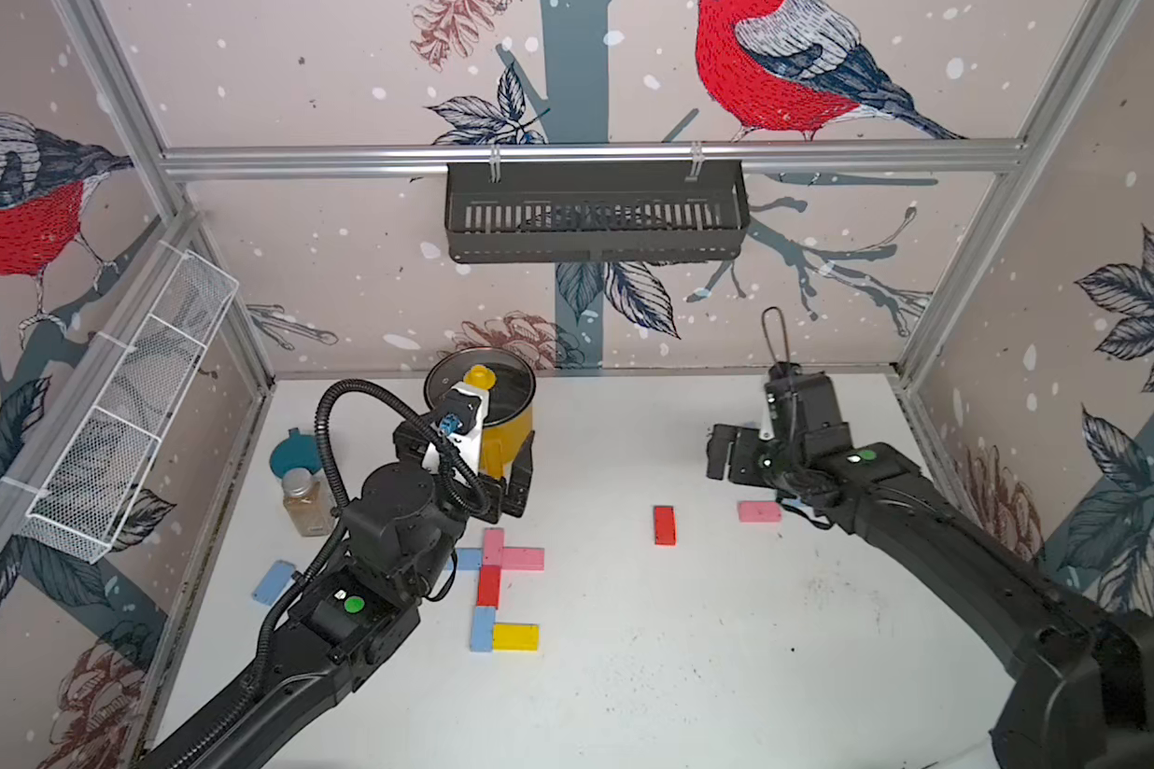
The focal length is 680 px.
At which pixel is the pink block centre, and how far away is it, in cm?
(513, 559), 98.6 cm
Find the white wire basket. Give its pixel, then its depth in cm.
(76, 501), 79.3 cm
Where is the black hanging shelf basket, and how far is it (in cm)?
(517, 214), 108.3 cm
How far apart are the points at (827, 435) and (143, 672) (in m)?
0.93
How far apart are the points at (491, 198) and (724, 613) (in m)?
0.66
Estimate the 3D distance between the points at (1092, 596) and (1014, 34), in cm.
70.5
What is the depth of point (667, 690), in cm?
86.8
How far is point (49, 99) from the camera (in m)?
0.78
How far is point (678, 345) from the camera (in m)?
1.23
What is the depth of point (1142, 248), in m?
0.74
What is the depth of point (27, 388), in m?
0.75
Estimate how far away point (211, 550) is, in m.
1.06
